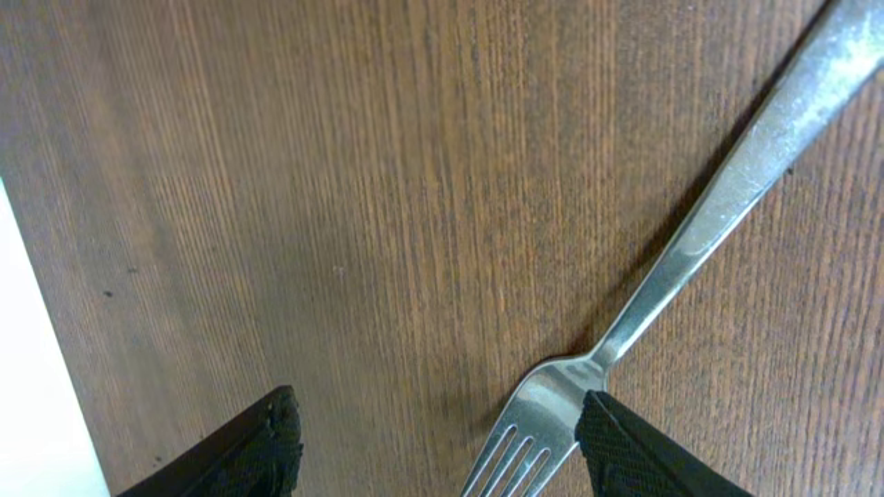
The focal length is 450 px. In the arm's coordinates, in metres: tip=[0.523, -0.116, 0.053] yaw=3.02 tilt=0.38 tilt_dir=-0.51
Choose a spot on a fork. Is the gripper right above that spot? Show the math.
Fork: pixel (718, 205)
Going straight down, the gripper lands at: (501, 305)
Offset right in the picture ≈ 0.058 m
Offset up in the picture ≈ 0.037 m
Picture right, in the arm's axes = (cos(yaw), sin(yaw)) = (cos(3.02), sin(3.02)) = (-0.993, 0.121)
Picture up, in the arm's axes = (-sin(yaw), cos(yaw)) = (-0.121, -0.993)
Move = offset right * picture right + offset up * picture up = 0.058 * (-0.993, 0.121) + 0.037 * (-0.121, -0.993) = (-0.062, -0.030) m
Goal = tip + move = (0.523, -0.116) + (-0.062, -0.030) = (0.461, -0.146) m
Length of the move = sqrt((-0.062)^2 + (-0.030)^2) = 0.069 m
Lined up (within 0.02 m)? 0.069 >= 0.02, so no
